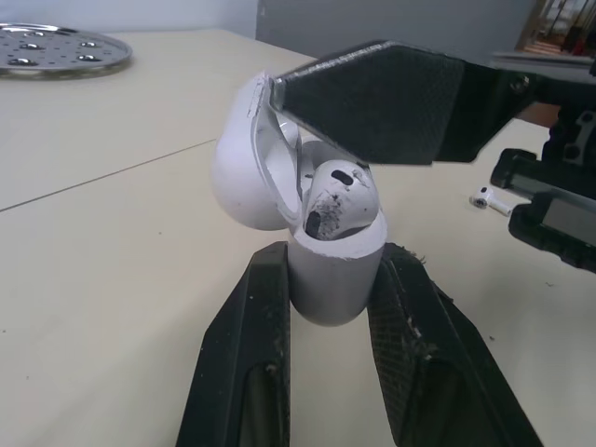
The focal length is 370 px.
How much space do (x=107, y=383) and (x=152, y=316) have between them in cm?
3.1

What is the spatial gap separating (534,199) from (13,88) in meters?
0.399

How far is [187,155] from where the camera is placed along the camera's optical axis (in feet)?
0.874

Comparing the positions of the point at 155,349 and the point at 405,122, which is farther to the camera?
the point at 155,349

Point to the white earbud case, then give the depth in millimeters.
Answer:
(336, 275), 71 millimeters

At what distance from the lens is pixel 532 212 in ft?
0.364

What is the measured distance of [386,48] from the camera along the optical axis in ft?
0.222

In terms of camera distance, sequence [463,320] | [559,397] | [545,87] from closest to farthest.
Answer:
1. [463,320]
2. [545,87]
3. [559,397]

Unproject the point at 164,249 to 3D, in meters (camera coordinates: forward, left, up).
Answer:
(0.182, 0.067, -0.013)

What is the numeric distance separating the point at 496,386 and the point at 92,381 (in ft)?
0.398

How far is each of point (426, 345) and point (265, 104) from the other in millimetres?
52

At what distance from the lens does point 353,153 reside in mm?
75

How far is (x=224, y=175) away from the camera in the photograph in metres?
0.064

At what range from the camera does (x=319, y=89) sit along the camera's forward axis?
67mm

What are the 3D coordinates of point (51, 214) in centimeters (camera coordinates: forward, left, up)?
(18.9, 12.9, 0.5)

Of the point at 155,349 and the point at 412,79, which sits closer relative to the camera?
the point at 412,79

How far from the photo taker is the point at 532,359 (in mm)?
161

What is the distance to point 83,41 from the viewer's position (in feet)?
1.449
